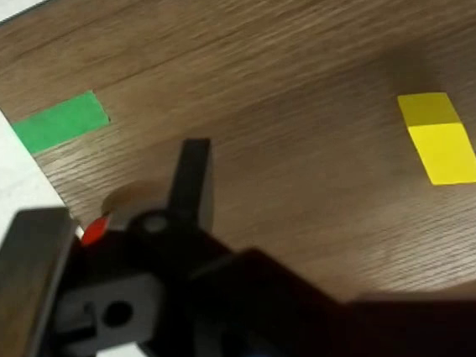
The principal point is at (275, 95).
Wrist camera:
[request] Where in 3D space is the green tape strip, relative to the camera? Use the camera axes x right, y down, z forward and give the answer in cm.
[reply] (-12.1, 1.6, 37.6)
